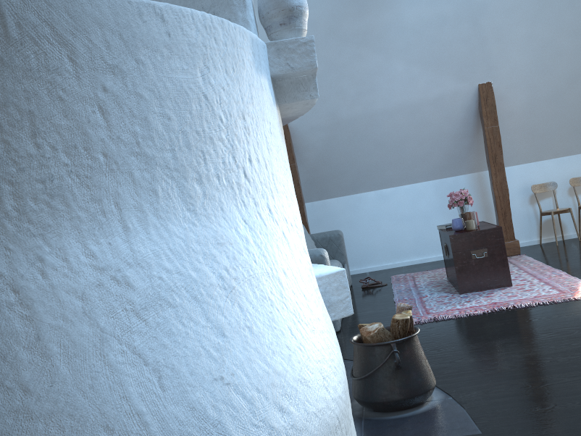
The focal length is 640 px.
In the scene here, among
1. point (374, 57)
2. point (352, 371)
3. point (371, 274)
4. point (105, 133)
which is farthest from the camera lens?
point (371, 274)

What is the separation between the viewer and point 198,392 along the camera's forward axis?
1.40 m

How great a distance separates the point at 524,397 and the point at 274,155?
1.47 meters

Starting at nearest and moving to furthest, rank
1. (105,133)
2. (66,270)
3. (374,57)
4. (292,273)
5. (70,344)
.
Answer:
(70,344), (66,270), (105,133), (292,273), (374,57)

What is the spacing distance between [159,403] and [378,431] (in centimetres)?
151

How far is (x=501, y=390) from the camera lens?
2.83 m

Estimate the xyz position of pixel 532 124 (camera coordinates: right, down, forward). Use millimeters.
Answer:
(2696, -1036, 7086)

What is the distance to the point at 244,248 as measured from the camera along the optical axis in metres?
1.85

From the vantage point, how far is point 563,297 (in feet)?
14.5

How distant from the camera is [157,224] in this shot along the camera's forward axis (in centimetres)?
166

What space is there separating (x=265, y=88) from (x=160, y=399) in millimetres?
1288

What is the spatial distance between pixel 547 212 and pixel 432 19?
254 centimetres

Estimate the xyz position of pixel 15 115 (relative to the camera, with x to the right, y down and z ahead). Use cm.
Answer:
(-63, -24, 148)

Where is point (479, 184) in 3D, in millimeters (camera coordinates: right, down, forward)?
(2225, -398, 7535)

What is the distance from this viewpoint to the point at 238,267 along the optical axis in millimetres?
1768

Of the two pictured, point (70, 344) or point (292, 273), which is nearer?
point (70, 344)

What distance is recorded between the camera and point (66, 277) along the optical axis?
145cm

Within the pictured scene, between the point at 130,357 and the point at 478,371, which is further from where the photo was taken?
the point at 478,371

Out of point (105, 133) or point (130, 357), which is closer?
point (130, 357)

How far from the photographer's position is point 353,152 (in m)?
7.31

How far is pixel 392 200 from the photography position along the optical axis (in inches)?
302

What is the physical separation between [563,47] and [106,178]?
238 inches

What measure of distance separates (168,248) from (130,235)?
4.1 inches
